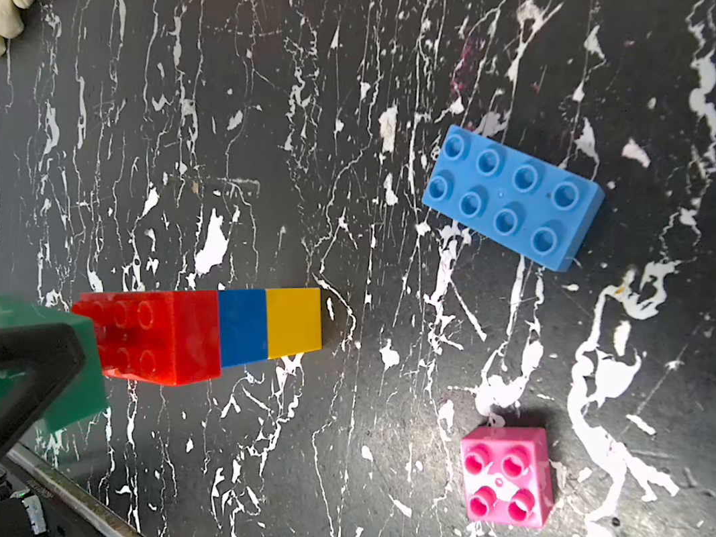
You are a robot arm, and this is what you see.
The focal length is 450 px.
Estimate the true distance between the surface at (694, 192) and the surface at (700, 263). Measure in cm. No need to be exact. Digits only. 2
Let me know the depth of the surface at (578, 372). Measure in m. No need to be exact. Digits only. 0.17
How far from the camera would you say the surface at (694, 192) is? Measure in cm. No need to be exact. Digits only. 15
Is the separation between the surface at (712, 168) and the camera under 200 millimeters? yep
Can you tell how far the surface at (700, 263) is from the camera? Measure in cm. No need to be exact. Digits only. 14
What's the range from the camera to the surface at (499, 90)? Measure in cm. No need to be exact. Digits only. 19
